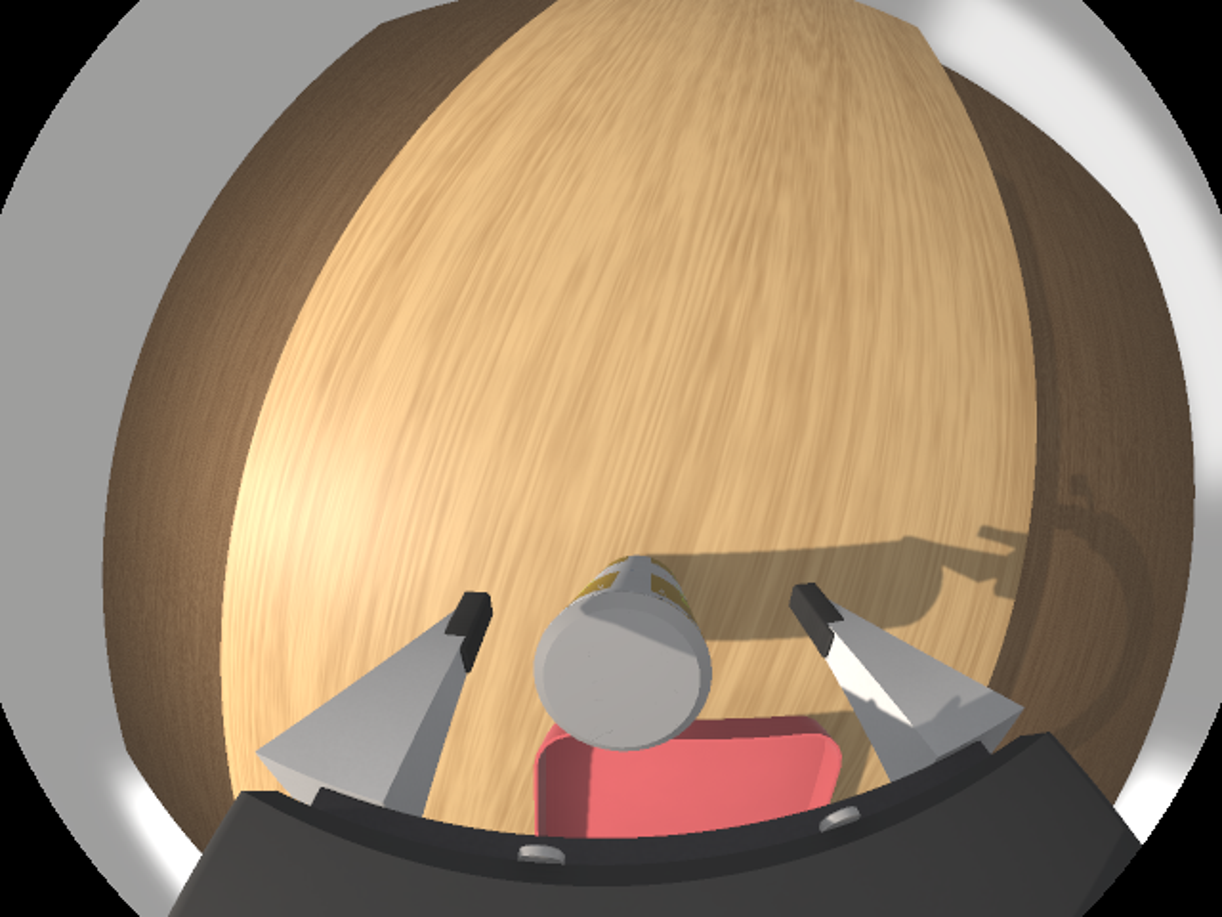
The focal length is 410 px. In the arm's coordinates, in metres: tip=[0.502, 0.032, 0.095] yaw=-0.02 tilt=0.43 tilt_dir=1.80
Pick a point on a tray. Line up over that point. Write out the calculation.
Tray: pixel (684, 780)
Spot straight below the gripper: (648, 556)
Error right in the picture ≈ 0.026 m
Error up in the picture ≈ -0.158 m
Picture right, in the arm's axes = (cos(yaw), sin(yaw)) = (cos(-0.02), sin(-0.02)) = (1.000, -0.020)
Picture up, in the arm's axes = (-sin(yaw), cos(yaw)) = (0.020, 1.000)
Move = error right · picture right + error up · picture up = 0.026 · (1.000, -0.020) + (-0.158) · (0.020, 1.000) = (0.023, -0.159) m
New position = tip + move = (0.502, 0.032) + (0.023, -0.159) = (0.525, -0.127) m
Distance to move = √(0.023² + (-0.159)²) = 0.161 m
Lined up before the move (within 0.02 m)? 0.161 ≥ 0.02, so no
